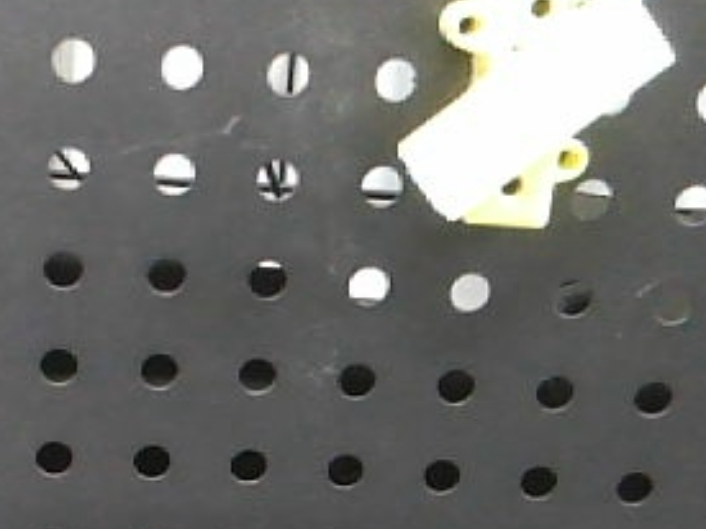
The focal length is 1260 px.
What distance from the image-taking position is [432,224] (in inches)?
7.45

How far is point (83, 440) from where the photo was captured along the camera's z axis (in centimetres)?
19.0

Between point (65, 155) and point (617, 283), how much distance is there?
8.4cm

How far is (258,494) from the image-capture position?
0.197 metres

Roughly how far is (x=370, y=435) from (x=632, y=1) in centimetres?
7.2

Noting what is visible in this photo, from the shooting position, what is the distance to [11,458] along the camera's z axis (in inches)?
7.43

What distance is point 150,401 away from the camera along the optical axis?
190 millimetres

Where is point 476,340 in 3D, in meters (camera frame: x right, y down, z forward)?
(0.018, 0.011, 0.195)

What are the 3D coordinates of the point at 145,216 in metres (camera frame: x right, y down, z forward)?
(-0.030, -0.007, 0.182)

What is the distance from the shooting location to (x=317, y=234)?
18.7 centimetres

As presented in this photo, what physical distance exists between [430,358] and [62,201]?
60mm

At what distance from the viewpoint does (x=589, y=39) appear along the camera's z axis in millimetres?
180

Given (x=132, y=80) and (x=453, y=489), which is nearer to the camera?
(x=132, y=80)

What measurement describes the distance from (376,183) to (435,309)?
2.1 cm

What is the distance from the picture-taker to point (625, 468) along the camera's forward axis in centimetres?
20.4

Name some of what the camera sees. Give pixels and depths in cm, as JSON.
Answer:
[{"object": "yellow bracket", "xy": [530, 88], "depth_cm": 18.0}]
